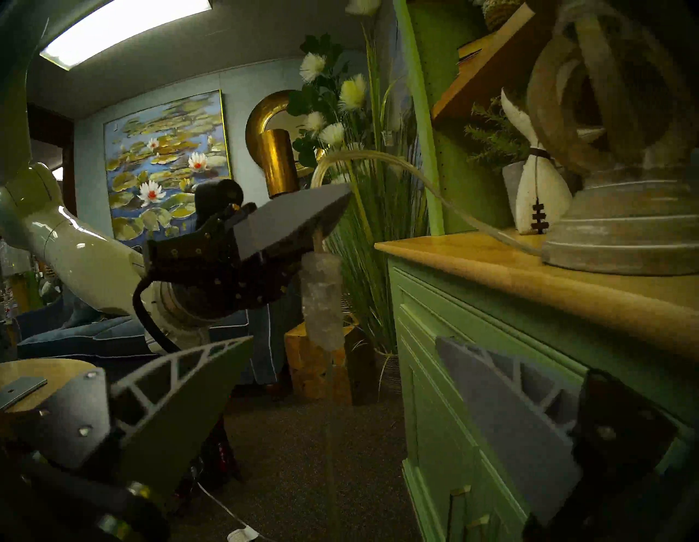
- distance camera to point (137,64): 1.622 m
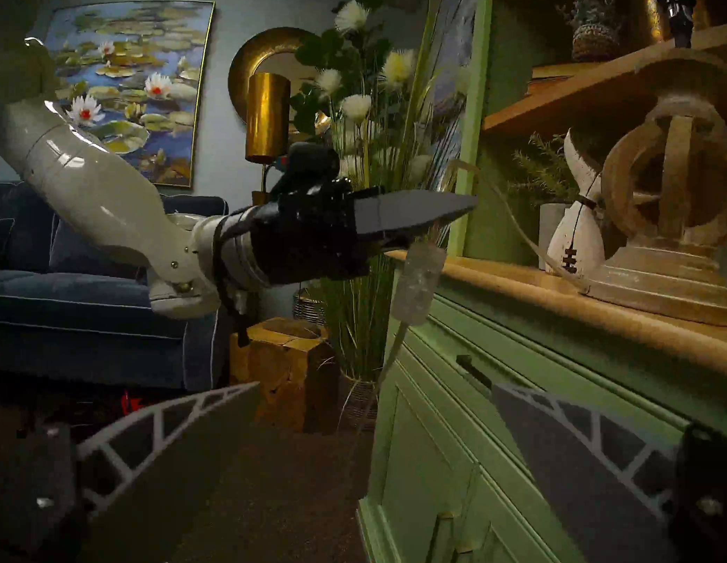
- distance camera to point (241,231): 0.274 m
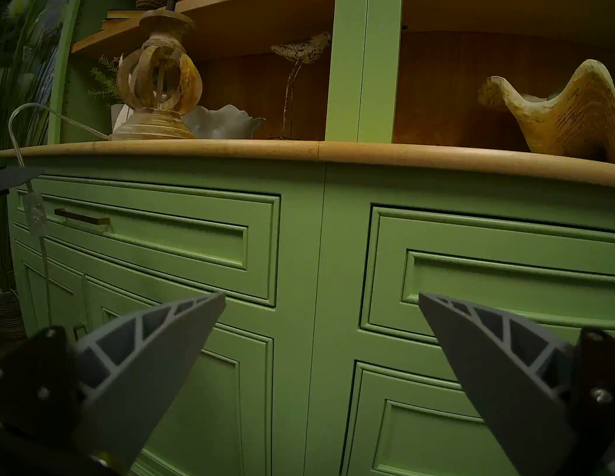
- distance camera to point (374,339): 0.308 m
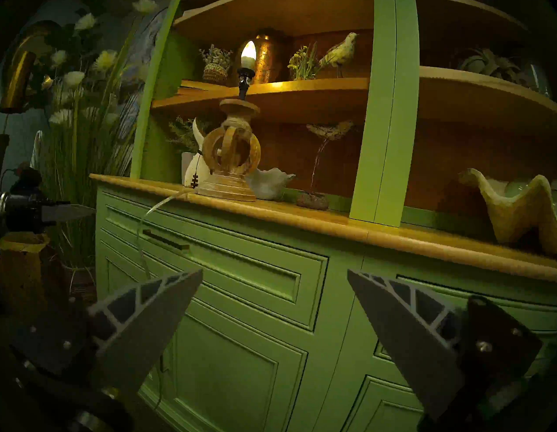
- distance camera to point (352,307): 0.325 m
